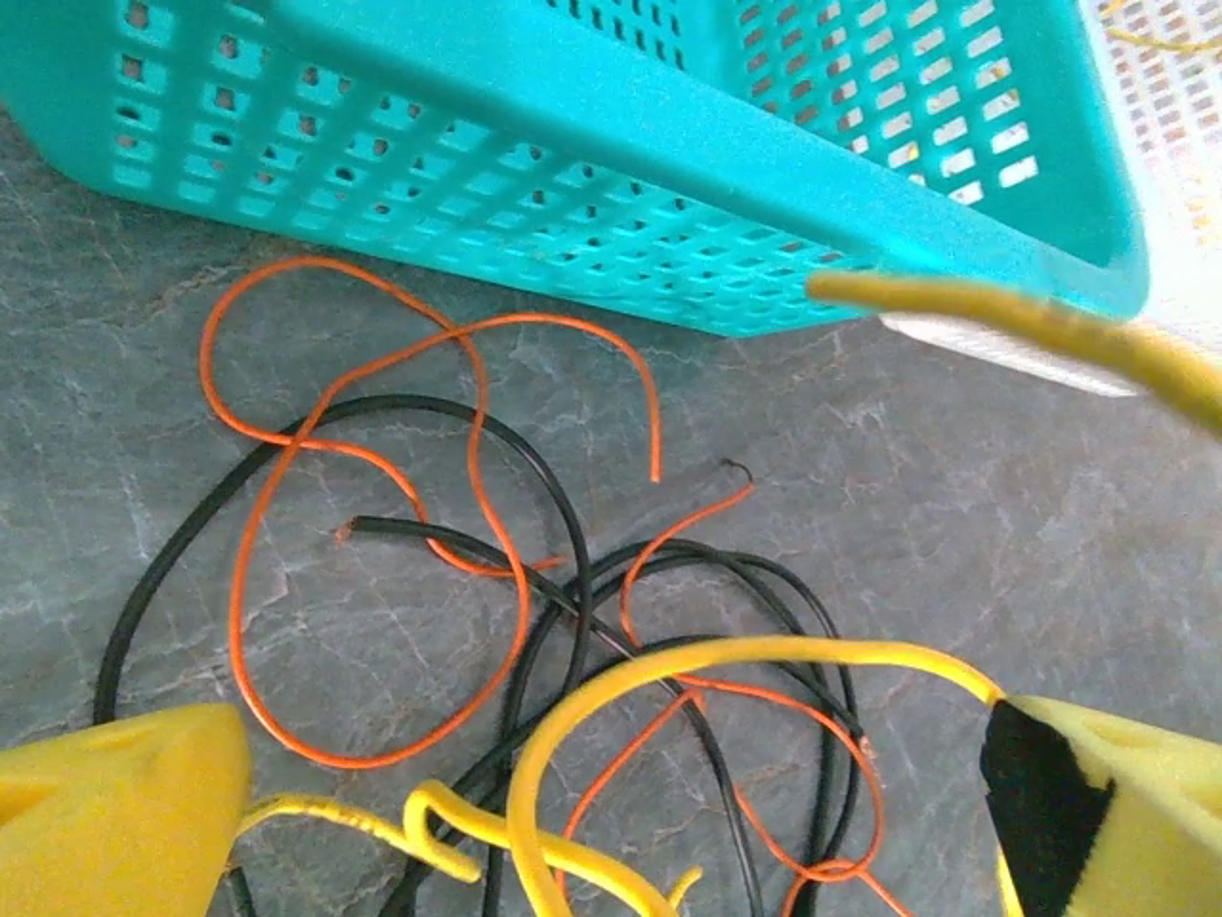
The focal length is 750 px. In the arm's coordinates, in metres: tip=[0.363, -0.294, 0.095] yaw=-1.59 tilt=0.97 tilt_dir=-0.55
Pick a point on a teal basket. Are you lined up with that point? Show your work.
Teal basket: pixel (659, 161)
Where the gripper would land if lowered vertically: (385, 736)
Offset right in the picture ≈ -0.010 m (as if seen from straight overhead; perspective puts the point's pixel right of the landing spot)
Offset up in the picture ≈ 0.066 m
Picture right, in the arm's axes = (cos(yaw), sin(yaw)) = (cos(-1.59), sin(-1.59)) = (-0.019, -1.000)
Picture up, in the arm's axes = (-sin(yaw), cos(yaw)) = (1.000, -0.019)
Move = offset right * picture right + offset up * picture up = -0.010 * (-0.019, -1.000) + 0.066 * (1.000, -0.019) = (0.066, 0.009) m
New position = tip + move = (0.363, -0.294) + (0.066, 0.009) = (0.429, -0.285) m
Length of the move = sqrt(0.066^2 + 0.009^2) = 0.067 m
Lined up (within 0.02 m)? 0.067 >= 0.02, so no
